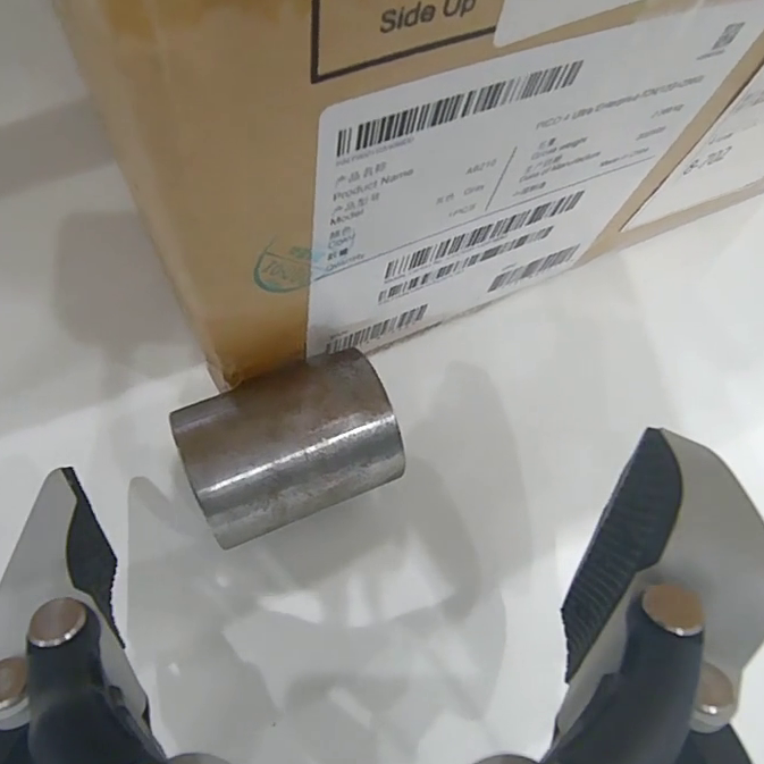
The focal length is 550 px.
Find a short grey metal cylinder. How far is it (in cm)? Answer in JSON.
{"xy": [288, 462], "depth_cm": 13.6}
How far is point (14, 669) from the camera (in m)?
0.076
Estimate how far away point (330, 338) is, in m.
0.145
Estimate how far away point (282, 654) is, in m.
0.154
